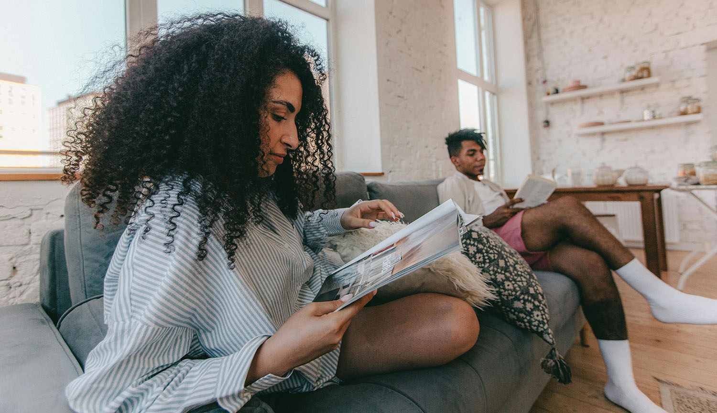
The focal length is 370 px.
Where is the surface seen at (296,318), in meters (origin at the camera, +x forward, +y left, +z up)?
(0.56, 0.09, -0.17)

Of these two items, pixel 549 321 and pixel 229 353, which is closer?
pixel 229 353

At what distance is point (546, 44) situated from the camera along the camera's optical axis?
188 inches

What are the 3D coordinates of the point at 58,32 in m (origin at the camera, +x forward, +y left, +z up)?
(1.46, 1.18, 0.68)

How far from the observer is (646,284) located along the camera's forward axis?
1.41m

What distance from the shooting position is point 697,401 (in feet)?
4.20

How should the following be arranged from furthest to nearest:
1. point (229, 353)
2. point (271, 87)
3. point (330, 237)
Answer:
point (330, 237) > point (271, 87) > point (229, 353)

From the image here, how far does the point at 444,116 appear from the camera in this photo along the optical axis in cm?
348

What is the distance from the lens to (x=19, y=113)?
1.34 metres

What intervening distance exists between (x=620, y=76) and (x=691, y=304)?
3.88 metres

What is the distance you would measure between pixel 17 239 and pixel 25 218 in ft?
0.22

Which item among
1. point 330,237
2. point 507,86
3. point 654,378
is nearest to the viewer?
point 330,237

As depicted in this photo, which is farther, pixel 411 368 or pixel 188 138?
pixel 411 368

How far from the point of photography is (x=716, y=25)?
368 cm

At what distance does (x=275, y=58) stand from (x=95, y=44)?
1.28 m

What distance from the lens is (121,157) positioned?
0.64m

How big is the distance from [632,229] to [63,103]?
197 inches

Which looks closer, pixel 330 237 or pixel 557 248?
pixel 330 237

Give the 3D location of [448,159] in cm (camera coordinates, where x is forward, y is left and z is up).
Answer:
(353, -86, 45)

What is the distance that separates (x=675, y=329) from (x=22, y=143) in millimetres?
3040

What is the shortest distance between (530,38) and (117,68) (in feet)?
17.5

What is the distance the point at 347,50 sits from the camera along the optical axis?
2.88 m

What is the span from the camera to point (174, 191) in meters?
0.63
